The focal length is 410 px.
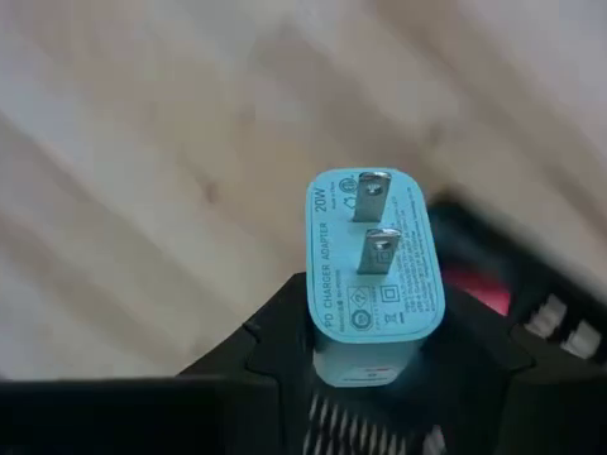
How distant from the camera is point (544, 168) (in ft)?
0.657

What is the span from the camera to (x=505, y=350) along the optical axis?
0.064 meters

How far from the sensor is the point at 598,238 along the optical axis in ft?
0.676

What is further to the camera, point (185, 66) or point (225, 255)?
point (225, 255)

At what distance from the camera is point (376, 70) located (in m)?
0.197

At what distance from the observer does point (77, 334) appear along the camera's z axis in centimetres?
25.3

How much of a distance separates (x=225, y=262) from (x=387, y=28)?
14.6 cm

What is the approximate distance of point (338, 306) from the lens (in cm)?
8.3

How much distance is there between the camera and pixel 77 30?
20.7 cm

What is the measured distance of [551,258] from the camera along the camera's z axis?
0.211 metres

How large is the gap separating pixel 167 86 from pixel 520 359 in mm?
202

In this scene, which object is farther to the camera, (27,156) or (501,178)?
(27,156)

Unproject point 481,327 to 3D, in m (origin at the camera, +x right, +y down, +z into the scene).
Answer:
(0.032, 0.018, 0.071)

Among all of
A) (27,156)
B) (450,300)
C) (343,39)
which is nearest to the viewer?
(450,300)

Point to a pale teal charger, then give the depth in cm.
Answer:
(373, 271), 8.5 cm

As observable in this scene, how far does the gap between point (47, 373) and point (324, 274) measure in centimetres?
25.2

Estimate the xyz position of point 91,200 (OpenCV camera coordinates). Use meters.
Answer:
(-0.114, -0.015, 0.230)

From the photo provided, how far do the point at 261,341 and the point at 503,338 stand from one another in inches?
1.61
